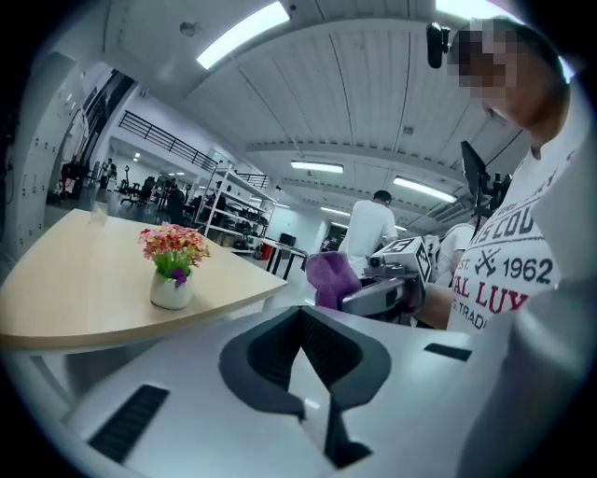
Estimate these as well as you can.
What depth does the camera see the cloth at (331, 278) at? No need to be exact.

The depth is 16 cm.

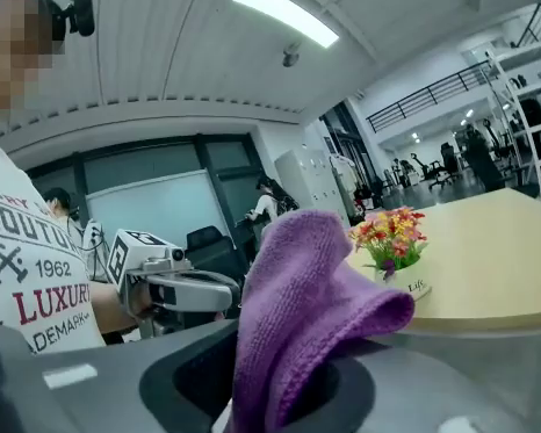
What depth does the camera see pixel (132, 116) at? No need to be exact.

The depth is 167 cm.

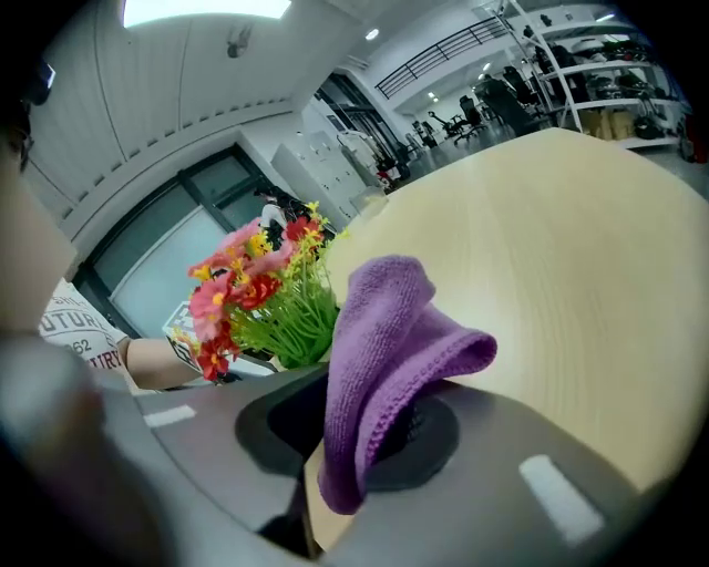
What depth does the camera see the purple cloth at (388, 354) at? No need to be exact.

The depth is 7 cm.

